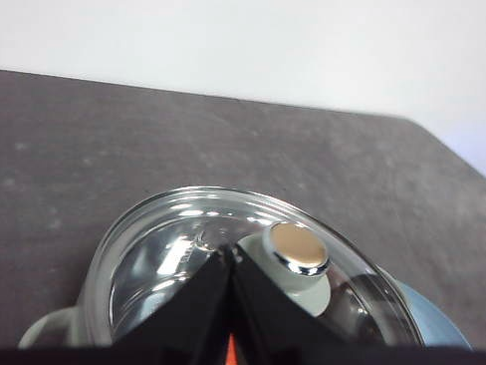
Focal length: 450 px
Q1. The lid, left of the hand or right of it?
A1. left

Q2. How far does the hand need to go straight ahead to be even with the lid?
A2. 19.5 cm

